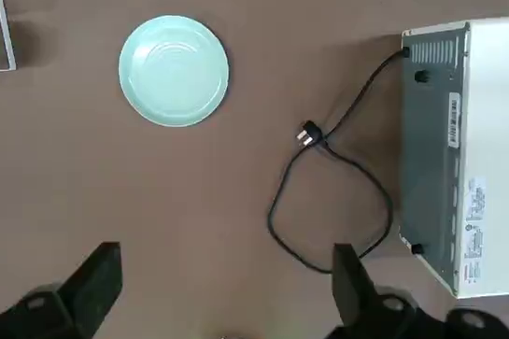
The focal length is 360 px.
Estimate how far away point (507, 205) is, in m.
0.452
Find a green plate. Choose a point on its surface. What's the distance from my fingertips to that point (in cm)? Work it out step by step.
Where the fingertips would meet: at (229, 249), depth ≈ 15.6 cm
Green plate: at (174, 71), depth ≈ 62.0 cm
Ahead = object depth − fingertip depth = 62.0 − 15.6 = 46.4 cm
Right of the fingertips ≈ -11.8 cm
Down from the fingertips ≈ -15.5 cm
Straight-line distance = √(ahead² + right² + down²) = √(46.4² + (-11.8)² + (-15.5)²) = 50.3 cm
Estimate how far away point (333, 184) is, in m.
0.663
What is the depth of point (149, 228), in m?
0.684
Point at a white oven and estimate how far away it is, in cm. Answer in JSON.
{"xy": [507, 154], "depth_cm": 43.9}
